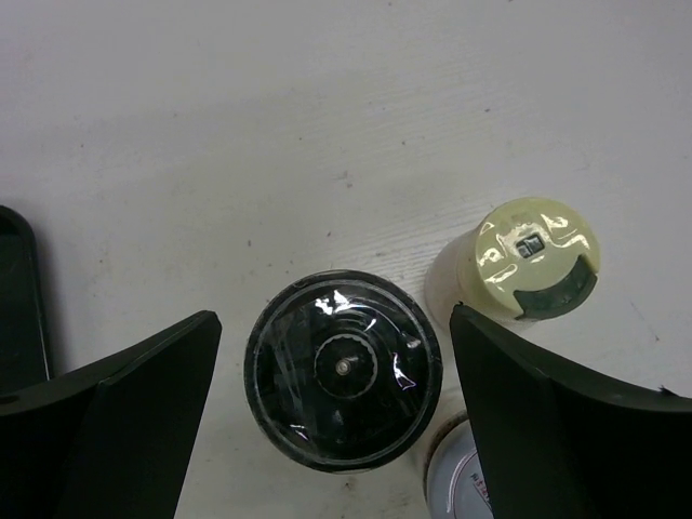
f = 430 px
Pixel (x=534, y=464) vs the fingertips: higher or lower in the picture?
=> lower
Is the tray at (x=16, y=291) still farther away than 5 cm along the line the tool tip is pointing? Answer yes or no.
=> yes
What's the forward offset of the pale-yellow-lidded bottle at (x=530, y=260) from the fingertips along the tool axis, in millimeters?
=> around 21 mm
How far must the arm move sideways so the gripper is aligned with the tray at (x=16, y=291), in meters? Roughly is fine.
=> 0.22 m left
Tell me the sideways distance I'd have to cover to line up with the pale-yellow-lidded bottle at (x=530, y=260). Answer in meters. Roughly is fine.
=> 0.07 m right
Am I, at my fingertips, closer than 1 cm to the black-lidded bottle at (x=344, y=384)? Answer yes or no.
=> no
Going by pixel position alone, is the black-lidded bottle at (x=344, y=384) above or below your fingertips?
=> below
